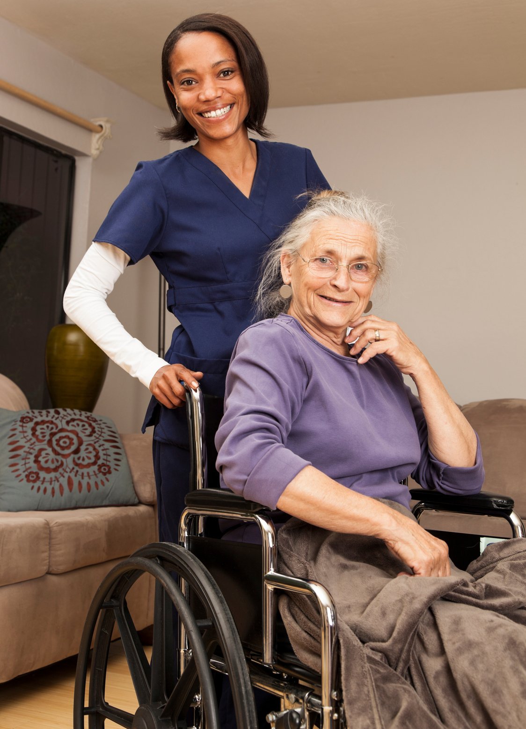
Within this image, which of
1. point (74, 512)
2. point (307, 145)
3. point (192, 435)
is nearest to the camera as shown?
point (192, 435)

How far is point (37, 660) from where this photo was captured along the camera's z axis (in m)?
2.36

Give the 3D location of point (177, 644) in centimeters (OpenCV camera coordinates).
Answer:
(-17, 55, 149)

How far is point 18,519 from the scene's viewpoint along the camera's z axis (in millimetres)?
2412

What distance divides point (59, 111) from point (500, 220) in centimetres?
246

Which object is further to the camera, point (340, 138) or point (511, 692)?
point (340, 138)

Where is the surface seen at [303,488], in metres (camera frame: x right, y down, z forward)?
(0.06, 0.19, 1.19)

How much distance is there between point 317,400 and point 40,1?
2880 mm

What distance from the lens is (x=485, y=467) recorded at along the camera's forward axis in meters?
3.35

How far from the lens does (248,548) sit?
128 cm

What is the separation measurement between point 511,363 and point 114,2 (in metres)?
2.72

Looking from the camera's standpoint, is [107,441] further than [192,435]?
Yes

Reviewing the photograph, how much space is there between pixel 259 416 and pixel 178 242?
1.91 ft

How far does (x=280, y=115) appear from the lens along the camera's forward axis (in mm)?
4816

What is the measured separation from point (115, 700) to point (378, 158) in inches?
133

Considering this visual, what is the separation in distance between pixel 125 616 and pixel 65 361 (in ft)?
7.72

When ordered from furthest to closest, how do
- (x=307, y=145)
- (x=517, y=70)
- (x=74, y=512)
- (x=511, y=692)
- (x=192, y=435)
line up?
1. (x=307, y=145)
2. (x=517, y=70)
3. (x=74, y=512)
4. (x=192, y=435)
5. (x=511, y=692)

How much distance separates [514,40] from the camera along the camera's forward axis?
3684mm

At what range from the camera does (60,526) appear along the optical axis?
2502 millimetres

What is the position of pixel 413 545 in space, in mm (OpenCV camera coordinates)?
(243, 292, 1227)

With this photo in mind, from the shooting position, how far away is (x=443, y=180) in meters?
4.42

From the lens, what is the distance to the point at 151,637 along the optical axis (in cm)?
297

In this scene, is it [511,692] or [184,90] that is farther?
[184,90]
